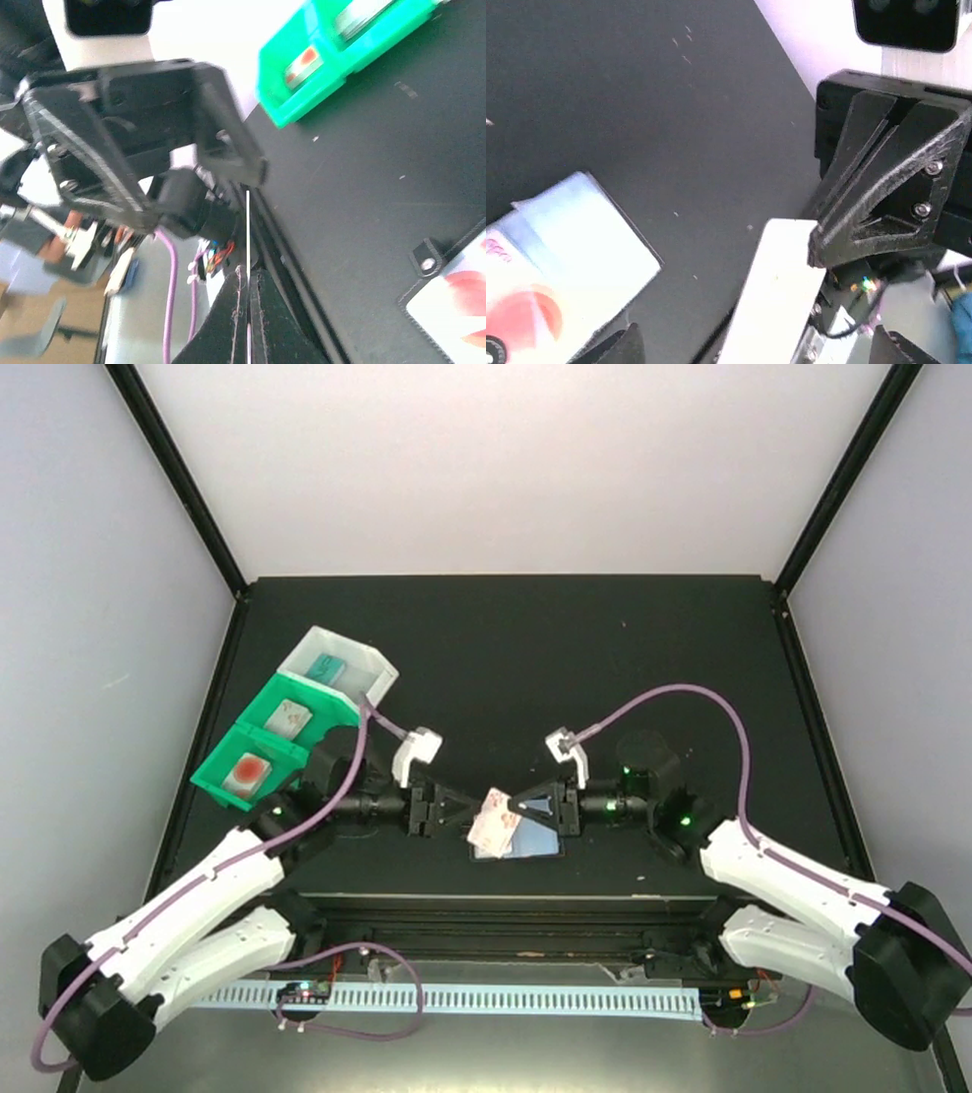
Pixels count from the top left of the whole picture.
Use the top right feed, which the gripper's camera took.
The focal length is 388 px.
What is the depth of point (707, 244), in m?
0.373
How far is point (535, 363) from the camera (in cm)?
22.7
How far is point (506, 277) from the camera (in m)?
0.231
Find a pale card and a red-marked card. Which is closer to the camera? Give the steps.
Pale card: at (769, 303), depth: about 12.6 cm
Red-marked card: at (508, 296), depth: about 22.9 cm
Comparison: 12.6 < 22.9
Closer: pale card
